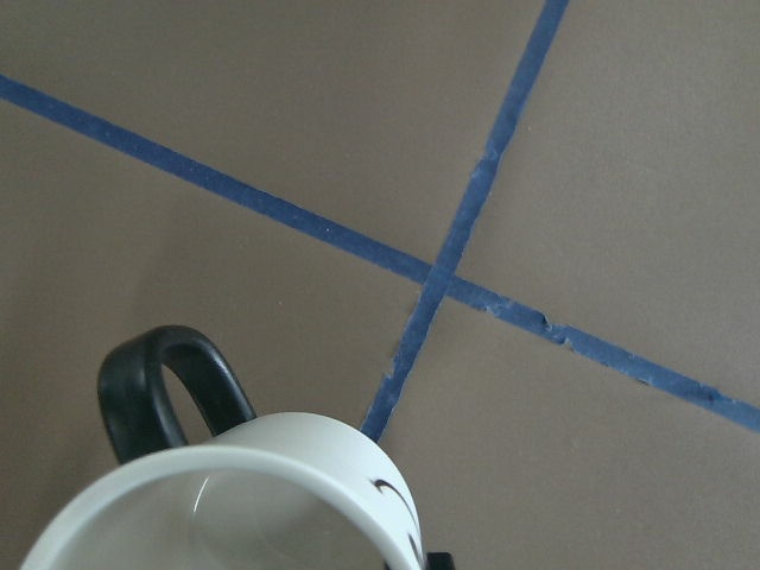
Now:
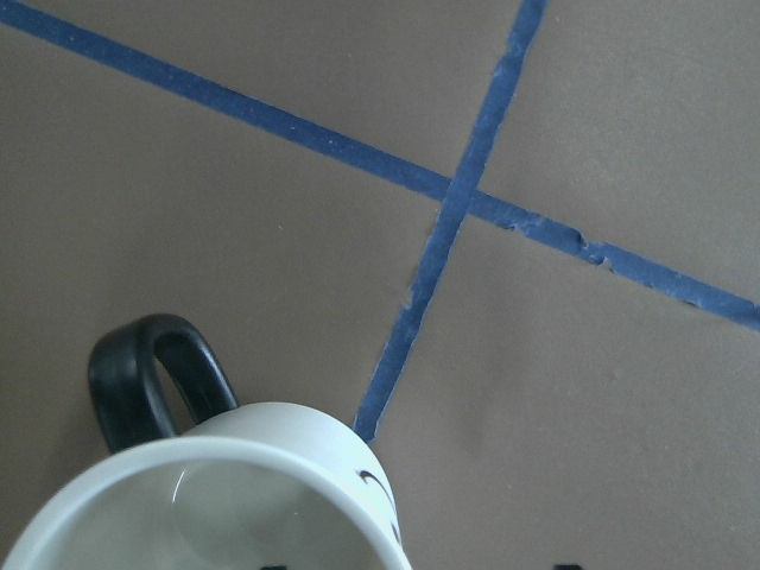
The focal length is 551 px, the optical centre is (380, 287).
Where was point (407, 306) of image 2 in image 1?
[390, 376]
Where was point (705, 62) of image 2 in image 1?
[660, 167]
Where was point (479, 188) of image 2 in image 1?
[456, 273]
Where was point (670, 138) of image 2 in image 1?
[626, 234]
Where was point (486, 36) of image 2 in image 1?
[466, 141]
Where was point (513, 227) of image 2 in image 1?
[485, 308]
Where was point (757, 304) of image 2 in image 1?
[702, 384]
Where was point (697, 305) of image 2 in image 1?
[648, 383]
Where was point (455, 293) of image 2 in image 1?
[432, 366]
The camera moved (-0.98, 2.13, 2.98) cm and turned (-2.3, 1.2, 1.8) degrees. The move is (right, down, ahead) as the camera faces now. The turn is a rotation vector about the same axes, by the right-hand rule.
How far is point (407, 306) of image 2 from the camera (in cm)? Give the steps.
In image 1: (390, 376)
Lens distortion: small
With the camera's turn undone = (390, 376) rotated by (2.3, -1.2, -1.8) degrees = (381, 353)
Shift in y = 353 − 306 = 47 px
Pixels from centre = 353 − 287 = 66 px
Depth = (focal length × move down − pixels from centre × move ahead) ÷ shift = (551 × 2.13 − 66 × 2.98) ÷ 47 = (1173.63 − 196.68) ÷ 47 = 976.95 ÷ 47 = 20.8 cm
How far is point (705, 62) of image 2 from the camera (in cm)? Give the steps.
In image 1: (660, 167)
Lens distortion: small
With the camera's turn undone = (660, 167) rotated by (2.3, -1.2, -1.8) degrees = (644, 136)
Shift in y = 136 − 62 = 74 px
Pixels from centre = 136 − 287 = -151 px
Depth = (focal length × move down − pixels from centre × move ahead) ÷ shift = (551 × 2.13 − (-151) × 2.98) ÷ 74 = (1173.63 − (-449.98)) ÷ 74 = 1623.61 ÷ 74 = 21.9 cm
